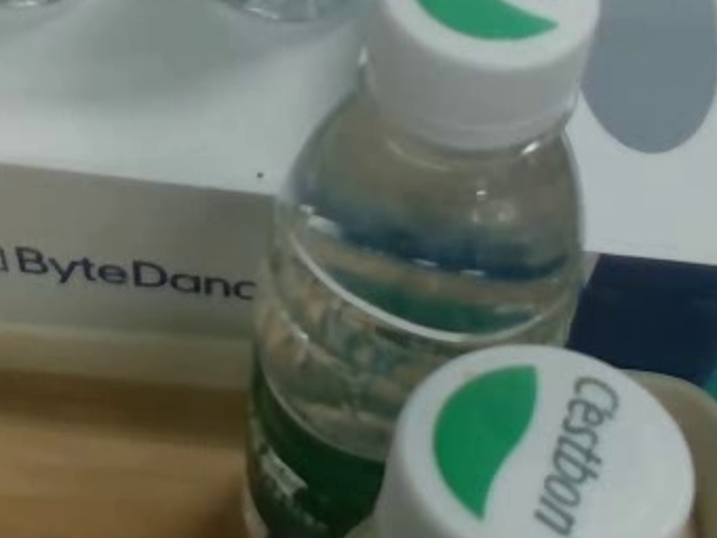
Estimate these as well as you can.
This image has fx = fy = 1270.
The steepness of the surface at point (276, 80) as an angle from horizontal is 0 deg.
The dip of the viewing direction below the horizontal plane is 54 deg.
